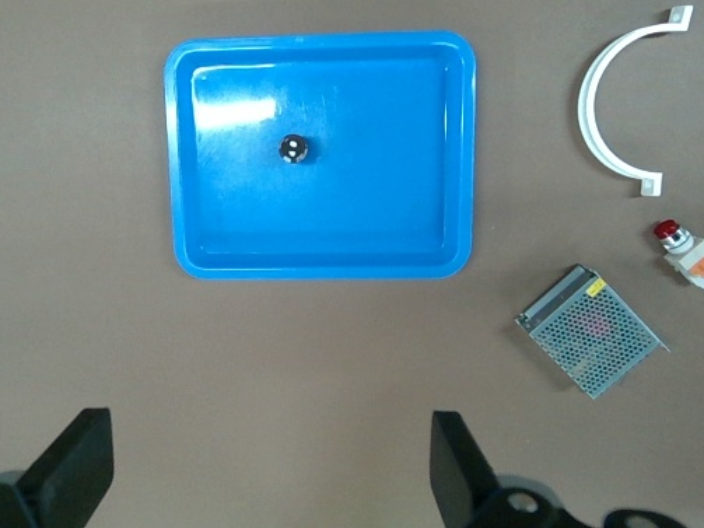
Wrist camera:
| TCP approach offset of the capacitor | 42.4cm |
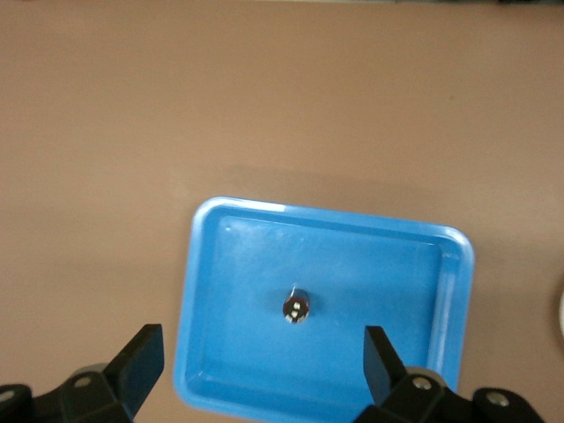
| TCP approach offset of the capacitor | 22.1cm |
